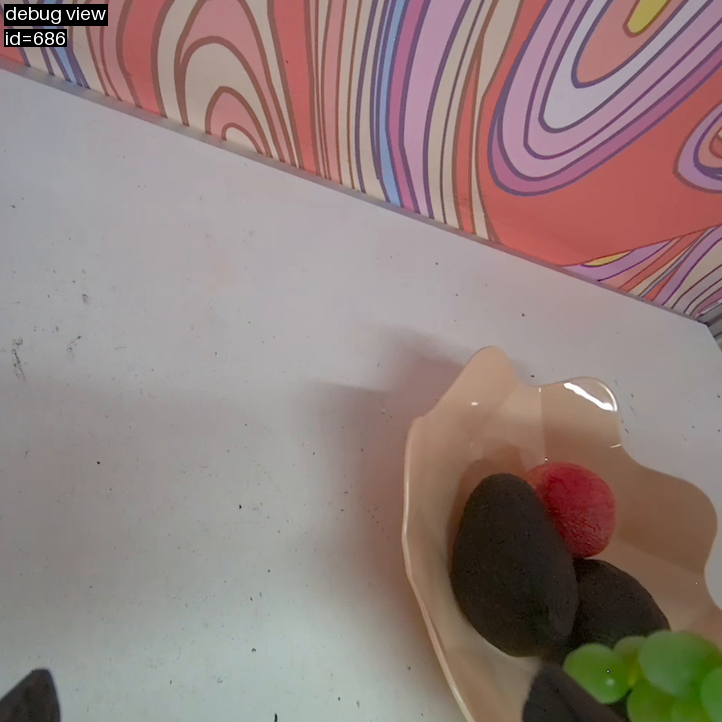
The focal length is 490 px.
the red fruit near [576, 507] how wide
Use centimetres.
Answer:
Approx. 3.9 centimeters.
